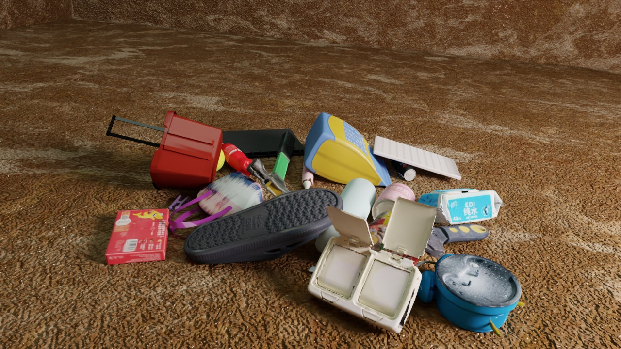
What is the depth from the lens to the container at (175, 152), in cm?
89.8
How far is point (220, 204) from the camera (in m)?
0.782
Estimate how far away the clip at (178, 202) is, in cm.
86.4
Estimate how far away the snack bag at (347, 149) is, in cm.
103.6
